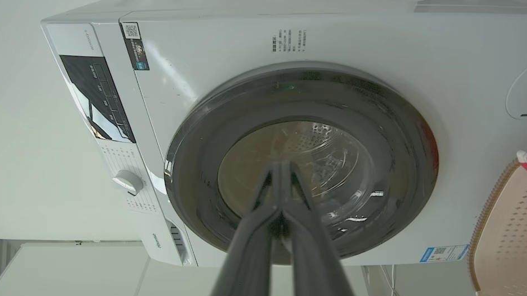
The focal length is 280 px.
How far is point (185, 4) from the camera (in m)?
0.417
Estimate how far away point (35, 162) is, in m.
1.262
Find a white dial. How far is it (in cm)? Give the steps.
Pixel: (126, 180)
Opposite edges: (116, 174), (140, 190)
Apparent span = sqrt((140 - 116)**2 + (190 - 174)**2) = 29 px
Real span ~ 5.3 cm
Distance = focal length * real span / apparent span = 280 * 5.3 / 29 = 51.2 cm
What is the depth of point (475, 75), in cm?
41.3
